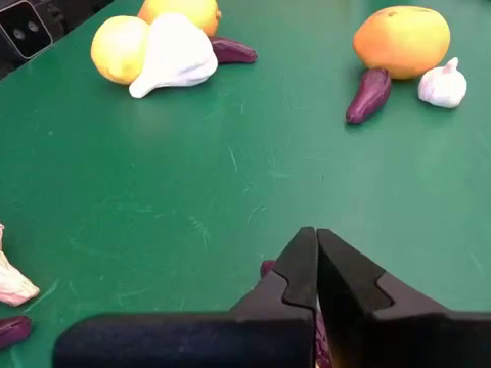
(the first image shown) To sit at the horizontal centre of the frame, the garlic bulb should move left.
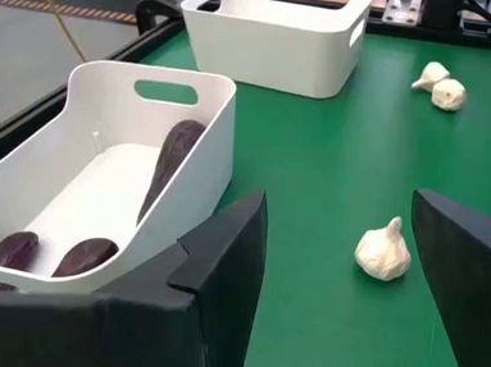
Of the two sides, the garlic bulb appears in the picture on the right.
